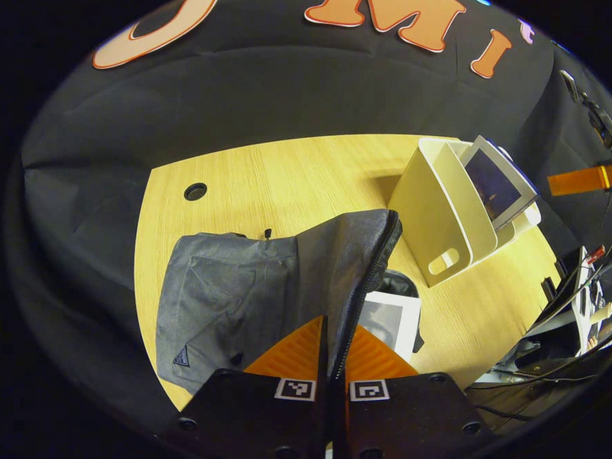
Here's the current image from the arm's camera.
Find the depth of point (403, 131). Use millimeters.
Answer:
654
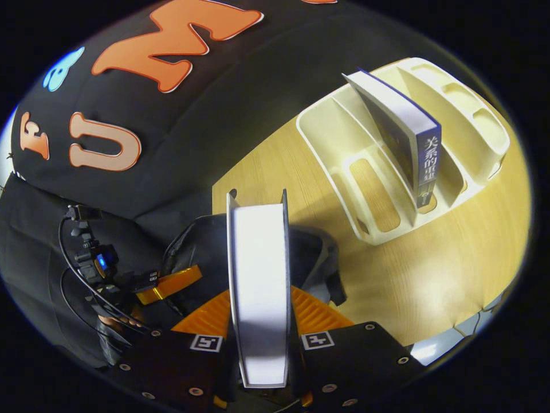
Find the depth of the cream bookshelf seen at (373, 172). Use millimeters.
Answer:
354
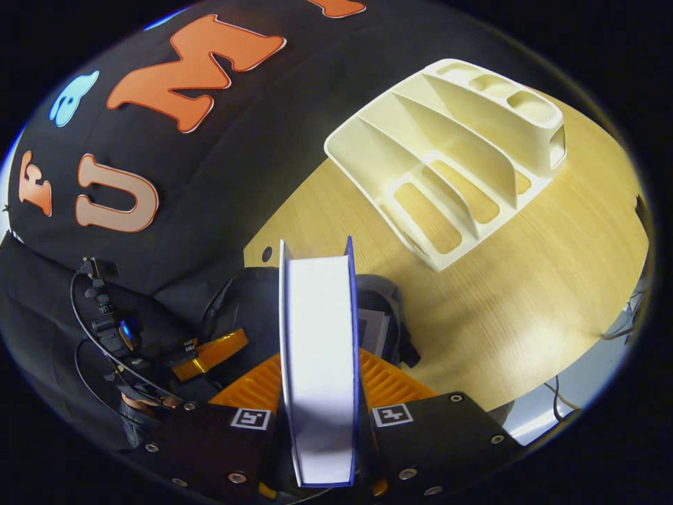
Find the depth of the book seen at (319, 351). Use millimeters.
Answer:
102
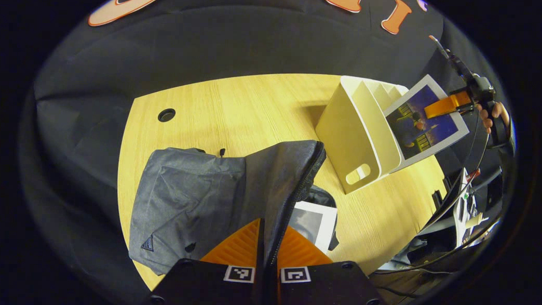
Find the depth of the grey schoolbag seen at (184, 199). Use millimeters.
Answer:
299
